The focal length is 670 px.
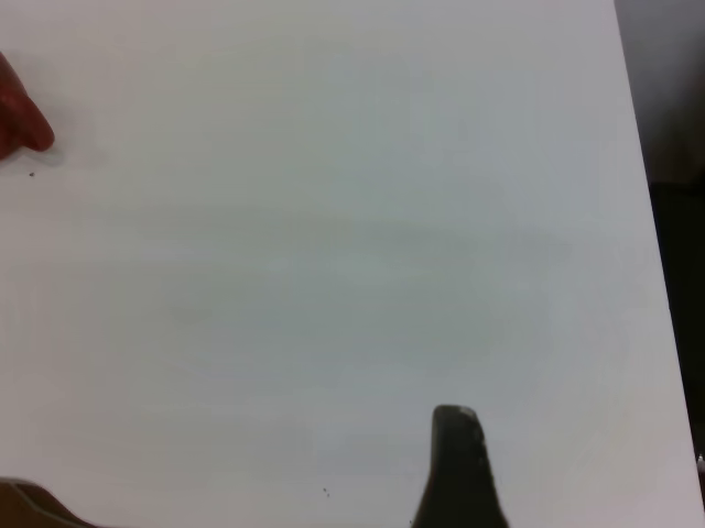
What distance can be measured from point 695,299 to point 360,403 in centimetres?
68.0

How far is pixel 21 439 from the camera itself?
18.00 inches

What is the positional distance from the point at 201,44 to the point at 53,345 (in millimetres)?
313

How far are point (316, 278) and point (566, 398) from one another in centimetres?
20.3

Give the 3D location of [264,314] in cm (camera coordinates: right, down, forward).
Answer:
(-6.1, 3.4, 50.4)

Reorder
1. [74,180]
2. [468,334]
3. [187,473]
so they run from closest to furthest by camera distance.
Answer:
[187,473] < [468,334] < [74,180]

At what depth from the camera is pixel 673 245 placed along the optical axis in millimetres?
1006

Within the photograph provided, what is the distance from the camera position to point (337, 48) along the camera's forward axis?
63.5 cm

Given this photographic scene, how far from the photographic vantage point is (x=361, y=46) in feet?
2.089

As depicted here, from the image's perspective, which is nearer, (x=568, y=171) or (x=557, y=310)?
(x=557, y=310)

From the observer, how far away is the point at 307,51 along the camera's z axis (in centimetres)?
63.3

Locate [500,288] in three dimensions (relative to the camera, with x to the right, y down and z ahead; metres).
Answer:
(0.119, 0.015, 0.519)

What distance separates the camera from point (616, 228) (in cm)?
54.7

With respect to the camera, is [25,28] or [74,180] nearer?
[74,180]

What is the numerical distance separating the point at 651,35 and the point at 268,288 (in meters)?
0.764

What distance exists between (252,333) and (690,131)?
97.1 cm

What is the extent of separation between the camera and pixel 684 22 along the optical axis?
0.949 m

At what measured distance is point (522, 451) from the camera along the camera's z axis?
1.511 feet

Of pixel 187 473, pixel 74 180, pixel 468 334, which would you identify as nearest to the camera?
pixel 187 473

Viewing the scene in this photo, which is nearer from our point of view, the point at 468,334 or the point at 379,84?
the point at 468,334

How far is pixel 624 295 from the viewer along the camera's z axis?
20.40 inches

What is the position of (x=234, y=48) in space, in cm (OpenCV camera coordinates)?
(-10.5, -20.7, 63.2)

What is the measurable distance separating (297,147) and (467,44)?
201 millimetres
